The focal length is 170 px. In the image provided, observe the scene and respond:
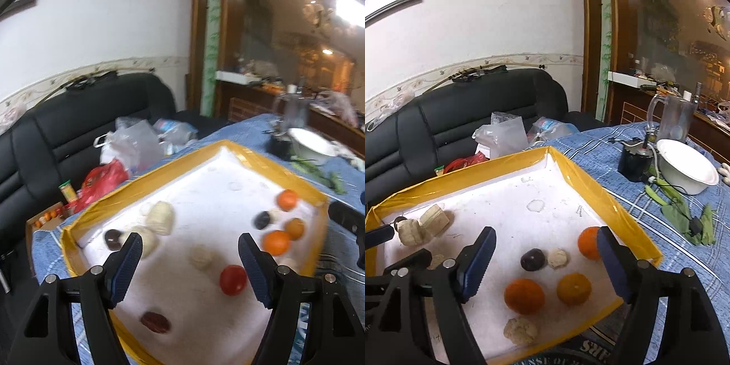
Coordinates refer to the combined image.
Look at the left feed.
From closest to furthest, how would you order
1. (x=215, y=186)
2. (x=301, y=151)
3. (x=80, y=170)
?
(x=215, y=186), (x=301, y=151), (x=80, y=170)

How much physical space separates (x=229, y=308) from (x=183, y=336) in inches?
2.14

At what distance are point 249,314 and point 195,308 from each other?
0.188 feet

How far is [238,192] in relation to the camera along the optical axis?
268 mm

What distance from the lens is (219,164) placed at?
0.323 m

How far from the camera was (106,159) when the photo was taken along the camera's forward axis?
2.379 feet

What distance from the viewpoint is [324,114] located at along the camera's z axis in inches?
24.20

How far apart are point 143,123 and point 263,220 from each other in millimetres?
611

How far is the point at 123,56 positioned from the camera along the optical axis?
2.934ft

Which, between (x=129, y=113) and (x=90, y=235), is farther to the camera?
(x=129, y=113)

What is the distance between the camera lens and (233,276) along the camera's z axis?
0.471 ft

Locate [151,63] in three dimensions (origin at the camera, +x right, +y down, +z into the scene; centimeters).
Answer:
(-24.0, -90.0, 107.9)

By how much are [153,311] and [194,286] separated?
1.99 inches

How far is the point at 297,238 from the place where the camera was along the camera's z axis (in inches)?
7.40

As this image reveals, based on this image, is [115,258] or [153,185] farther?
[153,185]

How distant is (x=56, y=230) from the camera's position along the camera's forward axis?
195mm

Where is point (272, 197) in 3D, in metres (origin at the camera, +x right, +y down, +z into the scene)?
(0.150, 0.024, 0.261)
